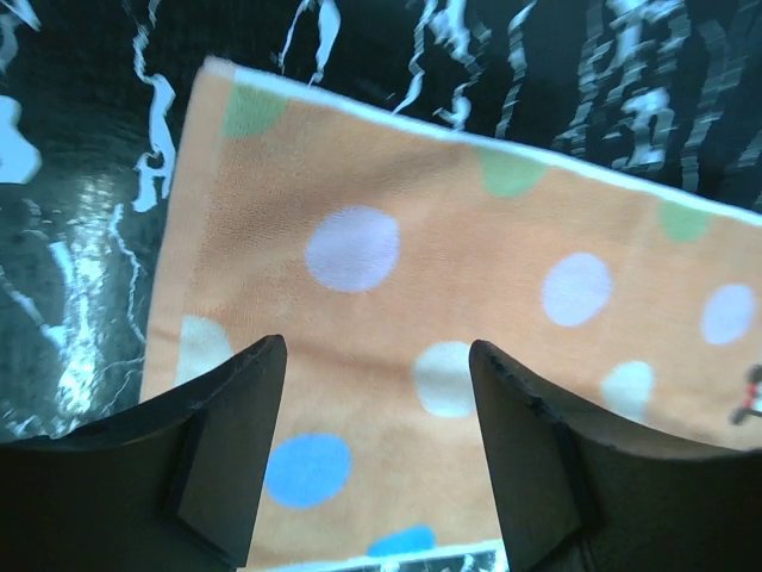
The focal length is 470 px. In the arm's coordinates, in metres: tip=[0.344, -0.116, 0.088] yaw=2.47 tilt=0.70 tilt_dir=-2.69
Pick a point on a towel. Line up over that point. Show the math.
Towel: pixel (376, 237)
Spot straight below the gripper: (324, 294)
Offset right in the image ≈ 0.026 m
Offset up in the image ≈ 0.026 m
Image right, in the arm's axes = (cos(yaw), sin(yaw)) = (cos(2.47), sin(2.47)) = (-0.783, 0.622)
Image up, in the arm's axes = (-sin(yaw), cos(yaw)) = (-0.622, -0.783)
Move = offset right × image right + offset up × image up = 0.026 × (-0.783, 0.622) + 0.026 × (-0.622, -0.783) = (-0.037, -0.004) m
New position = tip + move = (0.344, -0.116) + (-0.037, -0.004) = (0.307, -0.120) m
Length of the move = √((-0.037)² + (-0.004)²) = 0.037 m
Lined up before the move (within 0.02 m)? 0.037 ≥ 0.02, so no
